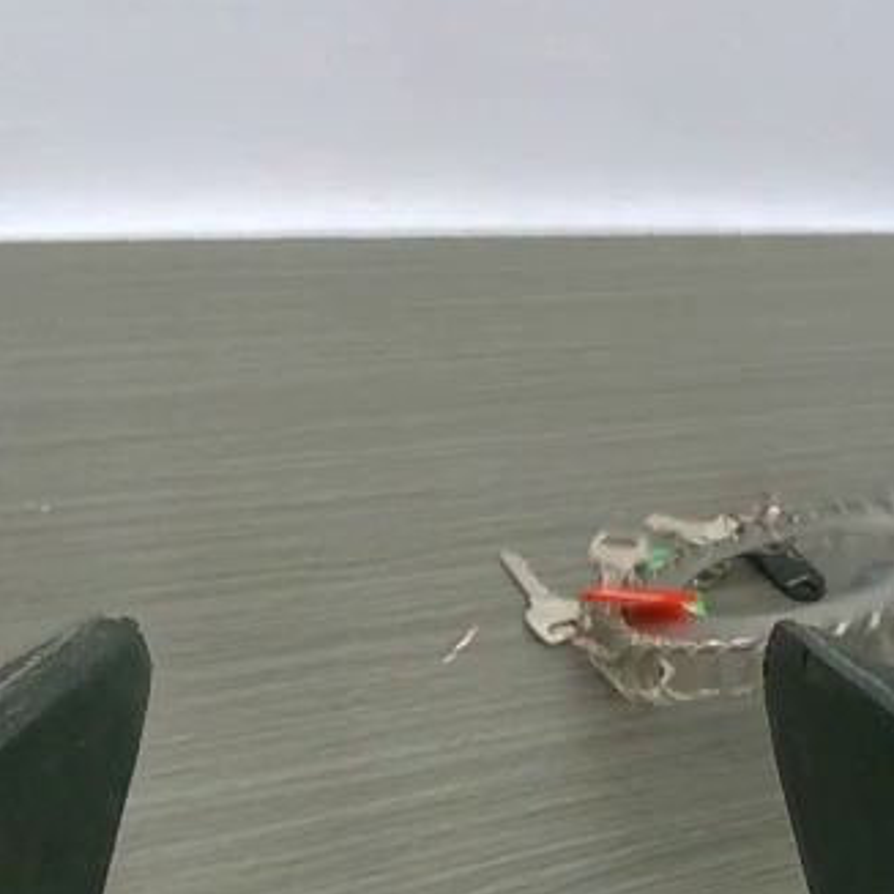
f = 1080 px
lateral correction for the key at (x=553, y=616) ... right
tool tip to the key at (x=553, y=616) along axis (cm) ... 15.8
